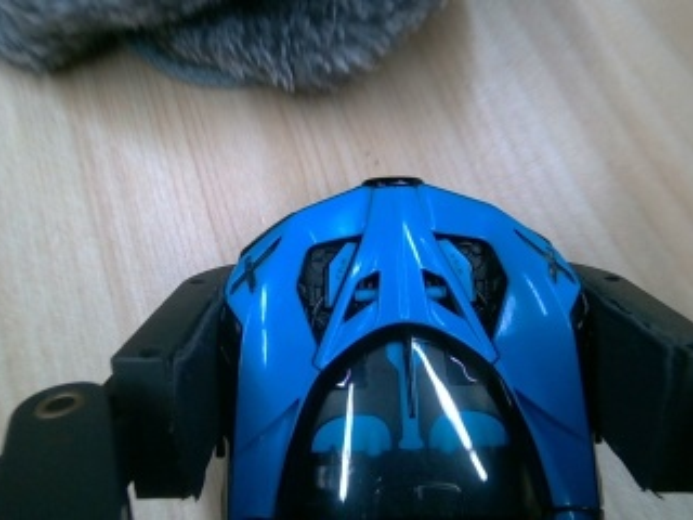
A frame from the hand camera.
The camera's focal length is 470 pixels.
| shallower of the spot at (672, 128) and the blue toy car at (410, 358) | the blue toy car at (410, 358) |
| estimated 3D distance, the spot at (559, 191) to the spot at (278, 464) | 95 millimeters |
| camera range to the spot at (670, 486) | 68 millimeters |
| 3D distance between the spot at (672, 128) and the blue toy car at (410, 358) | 108 millimeters |
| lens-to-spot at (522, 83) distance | 126 millimeters |
